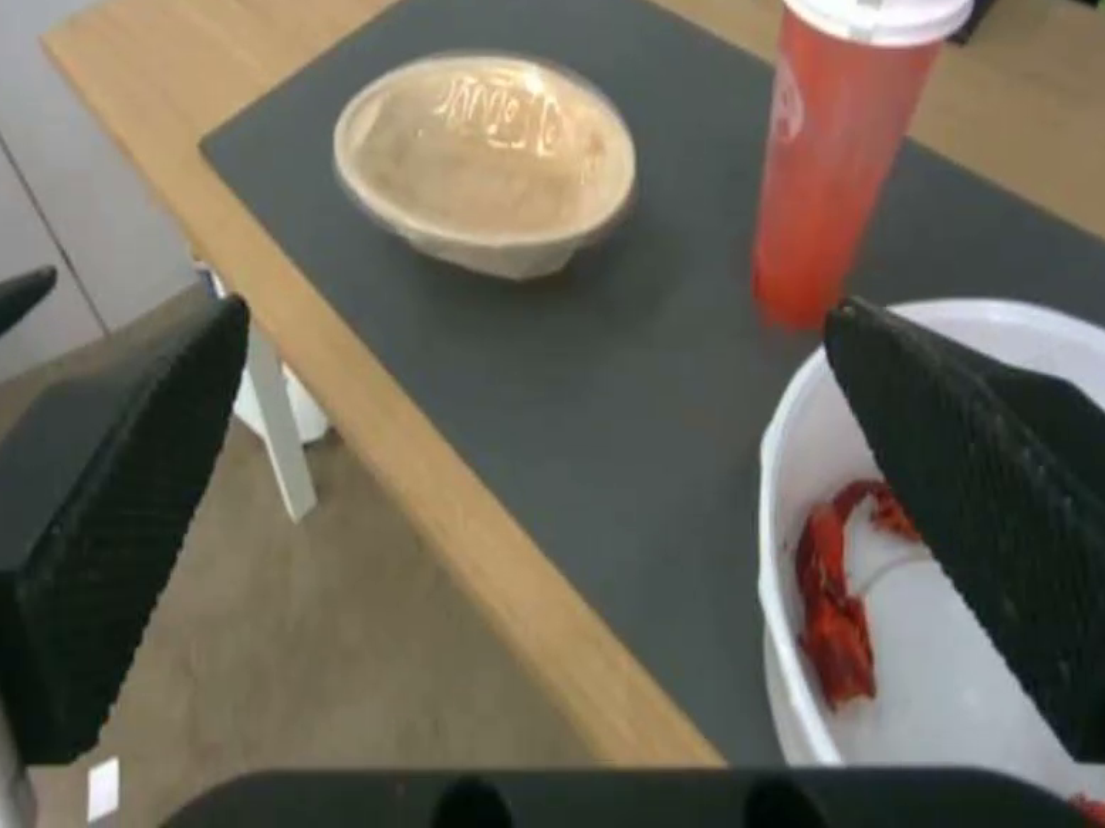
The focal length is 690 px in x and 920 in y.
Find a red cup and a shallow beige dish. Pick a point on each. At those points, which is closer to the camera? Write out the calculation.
Red cup: pixel (844, 95), depth ≈ 34.2 cm
Shallow beige dish: pixel (493, 159), depth ≈ 52.5 cm
Comparison: 34.2 < 52.5
Closer to the camera: red cup
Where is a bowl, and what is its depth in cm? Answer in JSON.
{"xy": [953, 706], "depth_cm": 33.0}
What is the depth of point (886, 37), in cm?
31.3
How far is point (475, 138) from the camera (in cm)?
53.1
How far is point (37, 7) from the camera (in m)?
1.193
